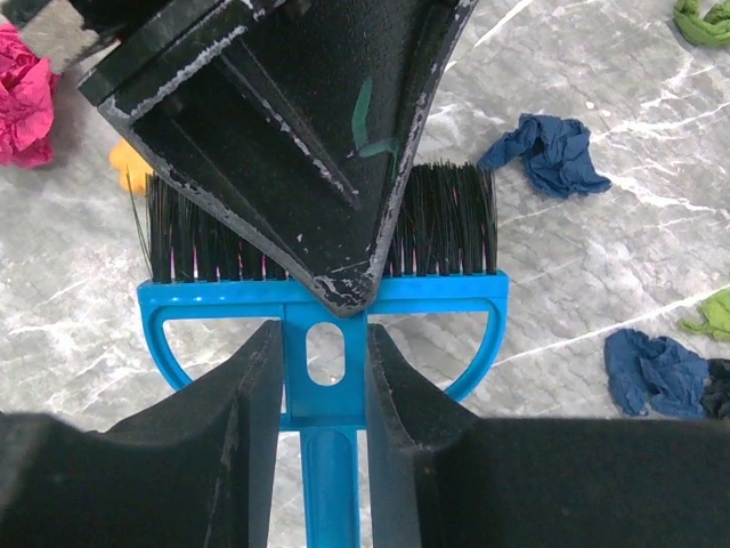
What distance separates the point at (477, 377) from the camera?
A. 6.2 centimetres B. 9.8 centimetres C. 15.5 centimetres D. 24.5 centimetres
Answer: C. 15.5 centimetres
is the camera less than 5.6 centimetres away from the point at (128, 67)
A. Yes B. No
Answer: B. No
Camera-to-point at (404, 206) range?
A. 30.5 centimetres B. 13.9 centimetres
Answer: B. 13.9 centimetres
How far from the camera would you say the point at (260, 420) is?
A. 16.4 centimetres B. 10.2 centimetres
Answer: B. 10.2 centimetres
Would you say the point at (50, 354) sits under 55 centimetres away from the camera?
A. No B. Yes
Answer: B. Yes
